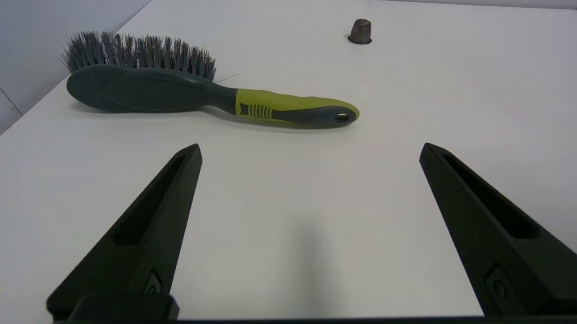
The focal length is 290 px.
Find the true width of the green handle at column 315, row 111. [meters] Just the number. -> 0.026
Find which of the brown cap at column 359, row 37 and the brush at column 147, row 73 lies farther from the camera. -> brown cap
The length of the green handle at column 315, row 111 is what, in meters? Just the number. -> 0.114
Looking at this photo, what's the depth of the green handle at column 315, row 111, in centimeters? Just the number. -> 26.5
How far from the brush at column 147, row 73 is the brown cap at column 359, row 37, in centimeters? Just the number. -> 29.5
